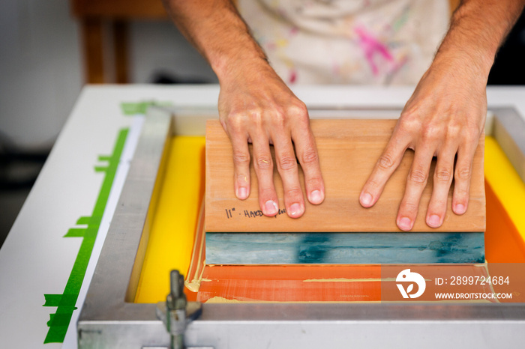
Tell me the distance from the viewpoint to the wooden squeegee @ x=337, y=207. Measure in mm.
Looks like 770 millimetres.
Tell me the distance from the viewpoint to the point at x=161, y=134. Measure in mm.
Looks like 947 millimetres.
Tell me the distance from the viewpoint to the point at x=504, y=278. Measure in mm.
Looks like 755 millimetres.
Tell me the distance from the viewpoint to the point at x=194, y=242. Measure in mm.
Looks like 816 millimetres.
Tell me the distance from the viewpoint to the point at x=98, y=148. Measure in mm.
Looks like 999 millimetres.
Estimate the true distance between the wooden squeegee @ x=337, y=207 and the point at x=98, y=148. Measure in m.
My estimate is 0.374 metres.
